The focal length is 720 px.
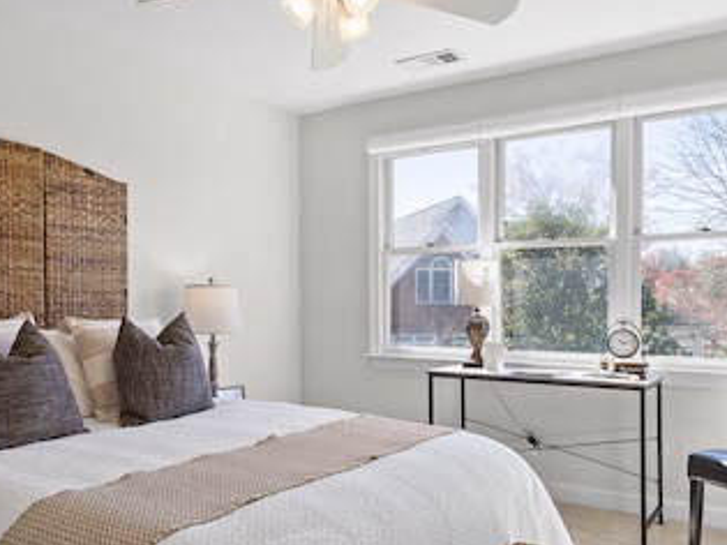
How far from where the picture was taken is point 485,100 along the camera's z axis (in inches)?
179

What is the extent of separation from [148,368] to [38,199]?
1.14m

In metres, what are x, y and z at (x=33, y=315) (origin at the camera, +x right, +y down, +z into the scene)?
(-1.57, 0.21, 3.39)

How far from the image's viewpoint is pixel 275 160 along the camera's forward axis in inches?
202

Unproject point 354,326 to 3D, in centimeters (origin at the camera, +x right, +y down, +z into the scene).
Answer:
(-7, 38, 506)

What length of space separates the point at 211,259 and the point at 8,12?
1754 millimetres

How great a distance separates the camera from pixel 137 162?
160 inches

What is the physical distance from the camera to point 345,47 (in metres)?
2.52

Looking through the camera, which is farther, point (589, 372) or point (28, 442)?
point (589, 372)

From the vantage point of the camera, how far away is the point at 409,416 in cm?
480

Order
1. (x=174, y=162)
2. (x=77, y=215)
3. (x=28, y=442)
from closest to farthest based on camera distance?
(x=28, y=442)
(x=77, y=215)
(x=174, y=162)

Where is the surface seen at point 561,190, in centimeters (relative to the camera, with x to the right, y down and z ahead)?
(118, -48, 438)

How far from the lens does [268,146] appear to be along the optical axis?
506 centimetres

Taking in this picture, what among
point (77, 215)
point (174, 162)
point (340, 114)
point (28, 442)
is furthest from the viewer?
point (340, 114)

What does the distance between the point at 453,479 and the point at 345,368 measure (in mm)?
2947

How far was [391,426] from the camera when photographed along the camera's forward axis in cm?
273

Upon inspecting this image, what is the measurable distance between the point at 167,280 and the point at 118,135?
2.83 feet

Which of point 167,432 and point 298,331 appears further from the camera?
point 298,331

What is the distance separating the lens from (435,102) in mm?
4757

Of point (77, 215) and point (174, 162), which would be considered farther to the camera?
point (174, 162)

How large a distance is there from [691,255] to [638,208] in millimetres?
379

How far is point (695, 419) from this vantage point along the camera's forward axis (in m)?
3.81

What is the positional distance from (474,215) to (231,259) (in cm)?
159
